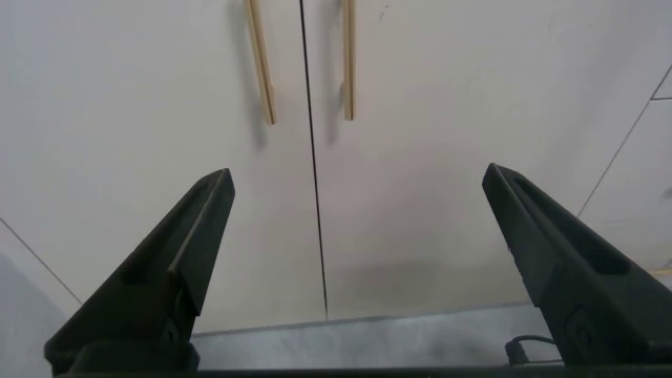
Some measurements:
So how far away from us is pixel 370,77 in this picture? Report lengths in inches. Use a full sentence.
Seen from the camera, pixel 370,77 lies at a depth of 13.8 inches.

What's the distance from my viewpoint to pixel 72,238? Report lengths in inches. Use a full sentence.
Relative to the camera, pixel 72,238 sits at a depth of 17.8 inches.

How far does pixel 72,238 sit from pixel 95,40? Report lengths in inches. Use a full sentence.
The distance of pixel 95,40 from pixel 72,238 is about 11.2 inches.

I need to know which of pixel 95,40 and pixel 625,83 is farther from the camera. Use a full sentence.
Out of pixel 95,40 and pixel 625,83, the one further from the camera is pixel 625,83.

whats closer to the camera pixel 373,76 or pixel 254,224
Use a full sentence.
Comparing pixel 373,76 and pixel 254,224, the smaller distance from the camera belongs to pixel 373,76.

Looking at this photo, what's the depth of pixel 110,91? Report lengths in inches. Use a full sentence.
Pixel 110,91 is at a depth of 13.1 inches.

